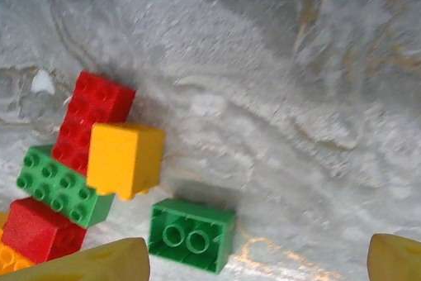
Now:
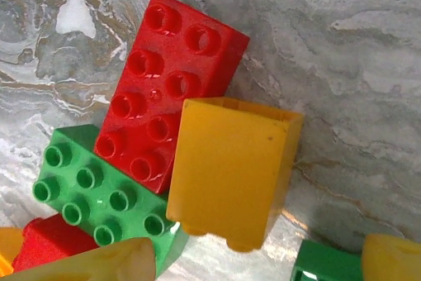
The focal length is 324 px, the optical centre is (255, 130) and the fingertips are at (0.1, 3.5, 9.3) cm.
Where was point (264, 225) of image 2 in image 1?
[132, 182]
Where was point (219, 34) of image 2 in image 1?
[115, 90]
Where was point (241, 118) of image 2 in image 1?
[119, 130]
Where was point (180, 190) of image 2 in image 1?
[92, 169]
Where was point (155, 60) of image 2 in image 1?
[82, 105]
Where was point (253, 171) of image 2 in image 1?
[125, 155]
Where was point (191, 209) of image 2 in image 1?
[98, 178]
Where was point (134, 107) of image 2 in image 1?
[72, 131]
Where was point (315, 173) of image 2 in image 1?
[174, 161]
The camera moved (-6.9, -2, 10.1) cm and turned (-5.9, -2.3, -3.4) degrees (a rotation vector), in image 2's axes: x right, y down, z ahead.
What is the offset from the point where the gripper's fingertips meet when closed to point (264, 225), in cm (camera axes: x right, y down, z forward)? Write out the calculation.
Same point in image 1: (132, 182)
Lens distortion: small
With the camera's turn undone = (132, 182) rotated by (5.9, 2.3, 3.4) degrees = (146, 141)
Disparity in x = 146 - 264 = -118 px
Pixels from centre = 146 - 255 = -109 px
Depth = (focal length * move right - pixels from centre * move ahead) / disparity = (324 * (-6.9) - (-109) * 10.1) / (-118) = (-2235.6 - (-1100.9)) / (-118) = -1134.7 / (-118) = 9.6 cm
Right of the camera = (x - centre x) * depth / focal length = (264 - 255) * 9.6 / 324 = 0.3 cm
Down from the camera = (y - centre y) * depth / focal length = (225 - 130) * 9.6 / 324 = 2.8 cm
From the fingertips = (right, down, depth) - fingertips = (0.3, 2.8, 9.6) - (0.1, 3.5, 9.3) = (0.2, -0.7, 0.3) cm
Between the fingers? maybe
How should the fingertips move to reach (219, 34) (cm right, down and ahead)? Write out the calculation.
Same point in image 1: (115, 90)
Lens distortion: small
With the camera's turn undone = (115, 90) rotated by (5.9, 2.3, 3.4) degrees = (131, 49)
Disparity in x = 131 - 219 = -88 px
Pixels from centre = 131 - 255 = -124 px
Depth = (focal length * move right - pixels from centre * move ahead) / disparity = (324 * (-6.9) - (-124) * 10.1) / (-88) = (-2235.6 - (-1252.4)) / (-88) = -983.2 / (-88) = 11.2 cm
Right of the camera = (x - centre x) * depth / focal length = (219 - 255) * 11.2 / 324 = -1.2 cm
Down from the camera = (y - centre y) * depth / focal length = (34 - 130) * 11.2 / 324 = -3.3 cm
From the fingertips = (right, down, depth) - fingertips = (-1.2, -3.3, 11.2) - (0.1, 3.5, 9.3) = (-1.3, -6.8, 1.9) cm
Between the fingers? no
